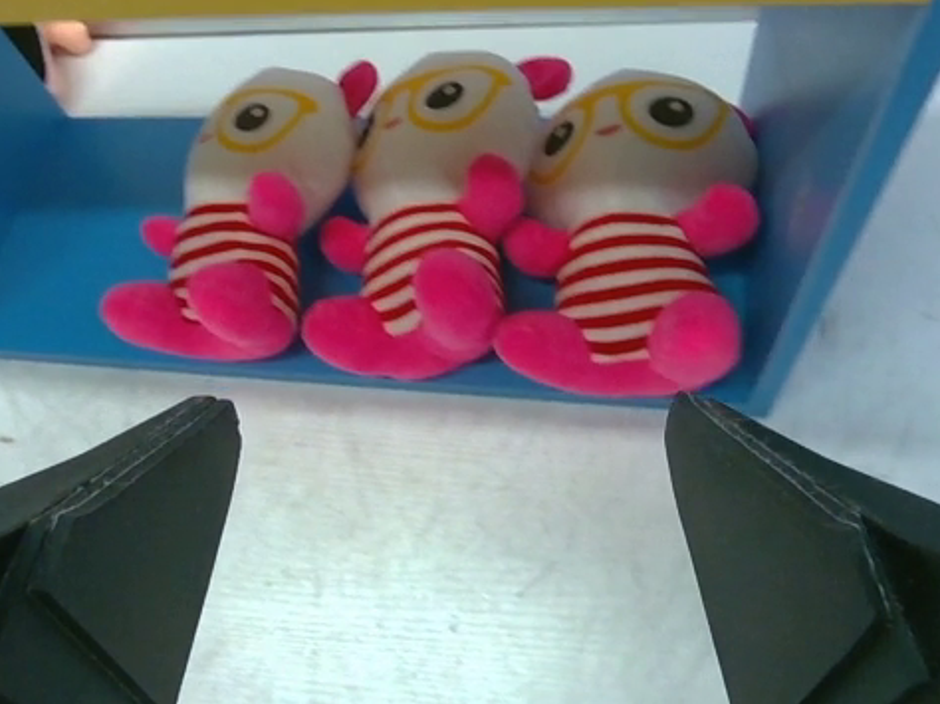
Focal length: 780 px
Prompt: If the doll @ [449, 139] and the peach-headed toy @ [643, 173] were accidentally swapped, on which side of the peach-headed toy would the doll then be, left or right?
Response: Right.

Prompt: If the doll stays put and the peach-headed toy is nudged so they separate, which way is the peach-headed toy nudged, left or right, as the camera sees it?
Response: Right.

